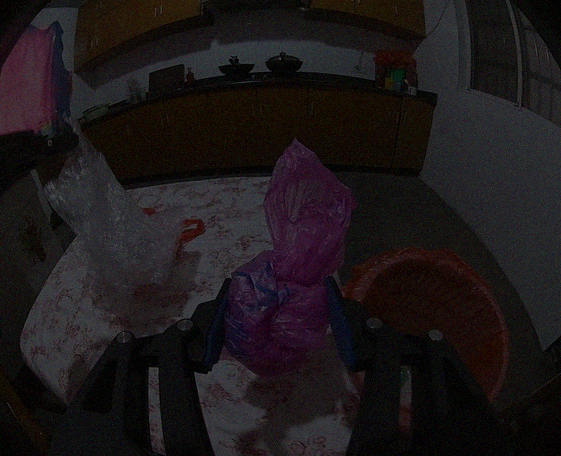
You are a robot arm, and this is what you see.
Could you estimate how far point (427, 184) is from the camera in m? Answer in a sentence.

The estimated depth of point (427, 184) from the camera is 1.66 m.

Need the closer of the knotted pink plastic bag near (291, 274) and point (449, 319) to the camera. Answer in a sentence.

Looking at the knotted pink plastic bag near (291, 274) and point (449, 319), the camera sits closer to the knotted pink plastic bag near (291, 274).

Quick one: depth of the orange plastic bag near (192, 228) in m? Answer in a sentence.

From the lens, the orange plastic bag near (192, 228) is about 0.35 m away.

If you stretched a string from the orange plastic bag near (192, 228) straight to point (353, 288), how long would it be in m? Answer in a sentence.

The estimated distance from point (353, 288) to the orange plastic bag near (192, 228) is 0.27 m.

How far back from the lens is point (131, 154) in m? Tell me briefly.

The camera is separated from point (131, 154) by 1.55 m.

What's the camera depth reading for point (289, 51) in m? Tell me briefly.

The z-distance from the camera to point (289, 51) is 1.54 m.

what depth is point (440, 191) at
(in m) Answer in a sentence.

From where the picture was taken, point (440, 191) is about 1.48 m away.

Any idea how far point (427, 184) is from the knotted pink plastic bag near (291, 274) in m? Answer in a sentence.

Going straight from point (427, 184) to the knotted pink plastic bag near (291, 274) covers 2.12 m.

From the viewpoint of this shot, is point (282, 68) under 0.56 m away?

no

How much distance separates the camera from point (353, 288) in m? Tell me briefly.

In camera coordinates, point (353, 288) has a depth of 0.26 m.

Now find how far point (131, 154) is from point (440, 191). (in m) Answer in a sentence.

Point (131, 154) lies at a distance from point (440, 191) of about 2.78 m.

